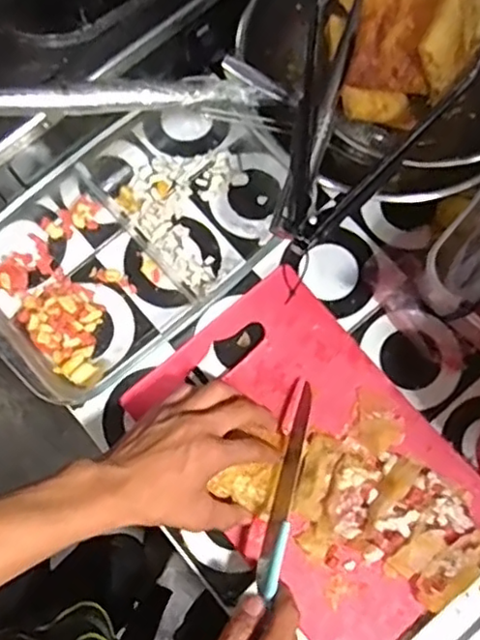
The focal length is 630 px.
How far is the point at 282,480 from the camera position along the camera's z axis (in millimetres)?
489

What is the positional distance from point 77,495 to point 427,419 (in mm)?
285

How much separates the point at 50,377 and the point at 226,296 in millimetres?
161

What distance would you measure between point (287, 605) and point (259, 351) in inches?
7.79

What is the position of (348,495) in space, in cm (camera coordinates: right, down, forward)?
(8.4, 13.5, 48.6)

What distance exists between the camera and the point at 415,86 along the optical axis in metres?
0.494

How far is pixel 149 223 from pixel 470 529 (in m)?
0.356

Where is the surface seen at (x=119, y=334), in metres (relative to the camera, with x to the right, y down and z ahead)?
(-0.104, 0.013, 0.540)

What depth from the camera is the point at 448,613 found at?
481 mm

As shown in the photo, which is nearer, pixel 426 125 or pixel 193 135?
pixel 426 125

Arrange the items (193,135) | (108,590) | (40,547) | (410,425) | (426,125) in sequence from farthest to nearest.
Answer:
(108,590)
(193,135)
(410,425)
(426,125)
(40,547)

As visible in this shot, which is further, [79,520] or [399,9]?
[399,9]

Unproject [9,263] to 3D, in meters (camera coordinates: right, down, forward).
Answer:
(-0.202, -0.050, 0.544)

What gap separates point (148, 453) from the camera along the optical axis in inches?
17.06

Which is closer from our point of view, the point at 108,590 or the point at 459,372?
the point at 459,372

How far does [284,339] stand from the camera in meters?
0.532

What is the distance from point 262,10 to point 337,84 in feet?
0.363

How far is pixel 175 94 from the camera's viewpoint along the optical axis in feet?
1.501

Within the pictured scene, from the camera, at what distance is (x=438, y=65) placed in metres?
0.463

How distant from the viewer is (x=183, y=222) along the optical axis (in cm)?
55.8

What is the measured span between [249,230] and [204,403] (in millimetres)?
169

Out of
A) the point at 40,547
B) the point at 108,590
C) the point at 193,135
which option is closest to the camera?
the point at 40,547

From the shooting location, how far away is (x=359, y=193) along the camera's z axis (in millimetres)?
448
